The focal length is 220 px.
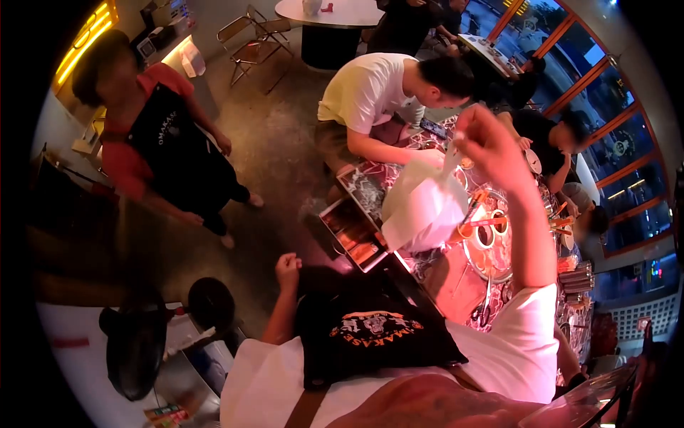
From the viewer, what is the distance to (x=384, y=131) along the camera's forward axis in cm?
117.4

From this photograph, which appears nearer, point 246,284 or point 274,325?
point 274,325

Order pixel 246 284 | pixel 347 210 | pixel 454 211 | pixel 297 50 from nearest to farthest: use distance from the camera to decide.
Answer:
pixel 454 211, pixel 347 210, pixel 246 284, pixel 297 50

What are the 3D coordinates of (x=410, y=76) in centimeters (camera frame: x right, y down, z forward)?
(19.7, -54.1, 69.8)

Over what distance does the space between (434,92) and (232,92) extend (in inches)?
77.46

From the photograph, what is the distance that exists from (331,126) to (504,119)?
1.108 m

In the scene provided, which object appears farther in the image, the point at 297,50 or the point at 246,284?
the point at 297,50

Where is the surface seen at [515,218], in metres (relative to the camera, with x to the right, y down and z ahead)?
(0.236, 0.001, 0.270)

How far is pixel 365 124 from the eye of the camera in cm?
78.4

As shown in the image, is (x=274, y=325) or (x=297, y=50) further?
(x=297, y=50)

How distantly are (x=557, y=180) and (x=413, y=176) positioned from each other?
1.519 m

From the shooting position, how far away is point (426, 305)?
0.742 m

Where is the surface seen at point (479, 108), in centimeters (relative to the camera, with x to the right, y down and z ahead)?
(15.4, -13.8, 22.2)

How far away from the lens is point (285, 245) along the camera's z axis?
4.831ft

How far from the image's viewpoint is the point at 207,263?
1.310m

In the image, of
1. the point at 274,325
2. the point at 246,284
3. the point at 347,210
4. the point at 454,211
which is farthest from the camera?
the point at 246,284

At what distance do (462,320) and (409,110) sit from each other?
1039 millimetres

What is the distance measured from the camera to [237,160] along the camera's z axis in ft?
5.156

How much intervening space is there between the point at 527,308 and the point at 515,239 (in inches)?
4.60

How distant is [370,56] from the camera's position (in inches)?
26.39

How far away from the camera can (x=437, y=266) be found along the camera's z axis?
2.522 feet

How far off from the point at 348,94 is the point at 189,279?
64.38 inches

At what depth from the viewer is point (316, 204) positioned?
158.4cm
